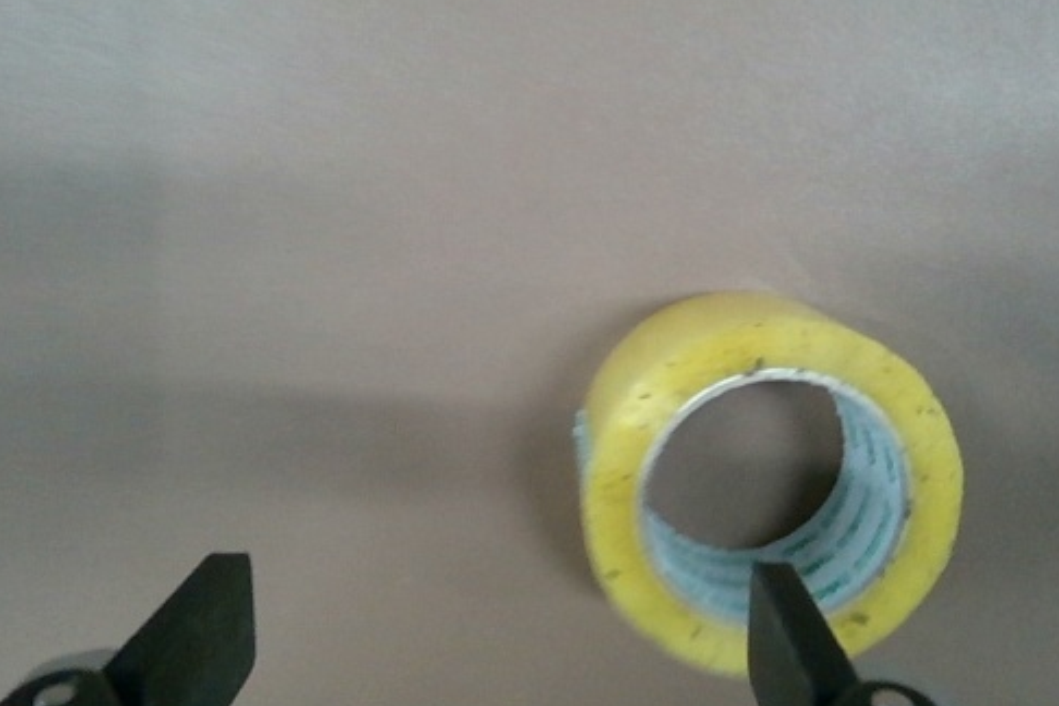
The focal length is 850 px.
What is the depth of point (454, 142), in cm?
27.0
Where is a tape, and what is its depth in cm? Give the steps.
Location: (870, 552)
Endpoints: (582, 509), (956, 443)
Apparent size = √((956 − 582)² + (509 − 443)²) = 380 px
Actual size ≈ 10.9 cm
Distance from the camera = focal length × actual size / apparent size = 850 × 10.9 / 380 = 24.4 cm
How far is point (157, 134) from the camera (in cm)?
26.9
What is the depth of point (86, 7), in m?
0.26
